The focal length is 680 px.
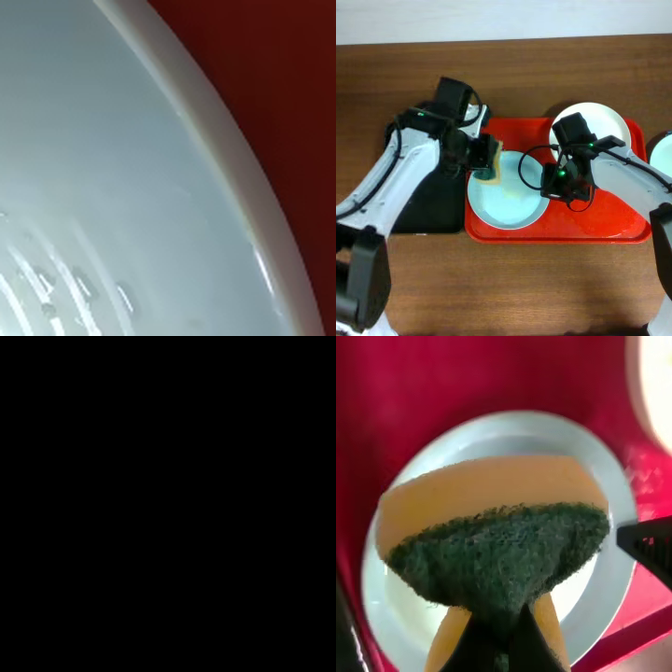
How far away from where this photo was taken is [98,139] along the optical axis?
10.4 centimetres

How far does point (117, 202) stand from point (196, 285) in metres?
0.017

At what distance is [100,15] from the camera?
0.316ft

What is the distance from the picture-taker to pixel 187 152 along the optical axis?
0.314ft

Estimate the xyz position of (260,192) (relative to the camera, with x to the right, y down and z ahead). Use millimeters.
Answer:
(13, 3, 94)

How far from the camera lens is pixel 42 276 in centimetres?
11.9

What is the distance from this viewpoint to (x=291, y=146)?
9.1cm

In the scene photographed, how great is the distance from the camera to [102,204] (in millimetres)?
107

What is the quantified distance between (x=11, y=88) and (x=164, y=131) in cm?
2.6

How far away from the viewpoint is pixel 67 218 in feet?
0.367

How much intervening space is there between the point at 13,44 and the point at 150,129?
0.024m

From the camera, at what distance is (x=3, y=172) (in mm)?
116

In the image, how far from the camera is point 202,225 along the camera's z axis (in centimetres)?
9.8

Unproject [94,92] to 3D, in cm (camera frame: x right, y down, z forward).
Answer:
(-1.0, -1.1, 10.1)

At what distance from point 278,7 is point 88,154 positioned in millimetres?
37

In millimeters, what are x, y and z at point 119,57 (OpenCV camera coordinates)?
(-6, -15, 97)
